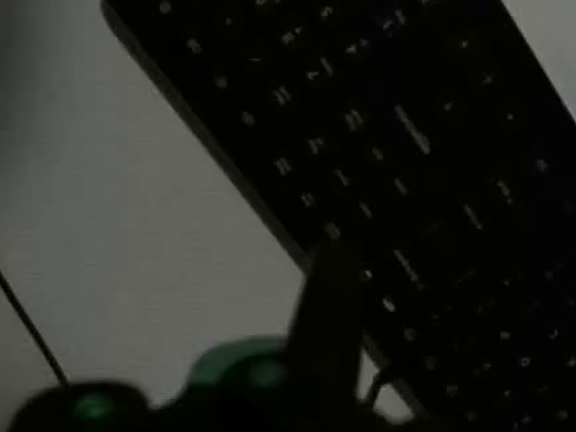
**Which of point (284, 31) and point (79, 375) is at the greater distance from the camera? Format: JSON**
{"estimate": "point (79, 375)"}

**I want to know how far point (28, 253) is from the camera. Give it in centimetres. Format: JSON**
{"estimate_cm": 47.7}

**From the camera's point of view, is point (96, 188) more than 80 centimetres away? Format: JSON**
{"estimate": false}

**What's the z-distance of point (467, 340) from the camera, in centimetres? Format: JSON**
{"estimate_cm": 46.5}

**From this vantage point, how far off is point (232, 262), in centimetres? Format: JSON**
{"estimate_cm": 47.4}

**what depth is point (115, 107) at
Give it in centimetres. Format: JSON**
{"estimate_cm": 44.6}

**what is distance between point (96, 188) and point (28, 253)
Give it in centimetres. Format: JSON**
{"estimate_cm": 4.7}

